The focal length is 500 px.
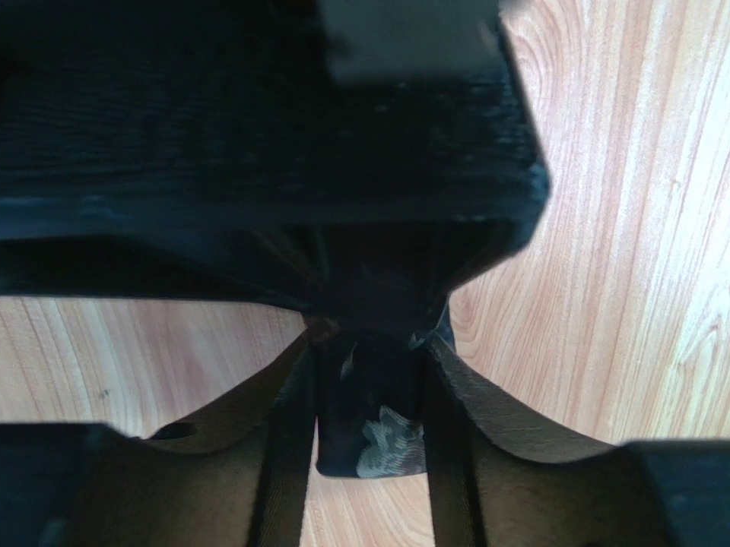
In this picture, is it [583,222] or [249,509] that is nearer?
[249,509]

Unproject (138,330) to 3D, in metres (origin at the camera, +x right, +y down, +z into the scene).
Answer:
(-0.067, 0.017, 0.147)

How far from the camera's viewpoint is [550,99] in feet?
0.43

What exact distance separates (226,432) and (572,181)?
117 millimetres

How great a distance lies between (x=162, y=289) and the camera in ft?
0.25

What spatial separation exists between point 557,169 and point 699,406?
0.398ft

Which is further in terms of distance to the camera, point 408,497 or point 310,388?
point 408,497

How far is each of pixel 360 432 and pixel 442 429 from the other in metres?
0.04

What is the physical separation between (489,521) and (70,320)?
131mm

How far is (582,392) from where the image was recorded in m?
0.18

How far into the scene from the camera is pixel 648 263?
0.514 ft

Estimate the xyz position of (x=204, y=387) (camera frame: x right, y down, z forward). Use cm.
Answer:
(-5.1, 3.7, 15.8)

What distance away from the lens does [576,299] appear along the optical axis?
160 millimetres

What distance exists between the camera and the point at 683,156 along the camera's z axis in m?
0.14

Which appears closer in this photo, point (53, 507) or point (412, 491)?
point (53, 507)

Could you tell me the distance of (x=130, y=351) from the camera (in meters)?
0.15

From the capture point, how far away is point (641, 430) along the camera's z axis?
7.50 inches

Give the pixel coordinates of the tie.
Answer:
(382, 439)
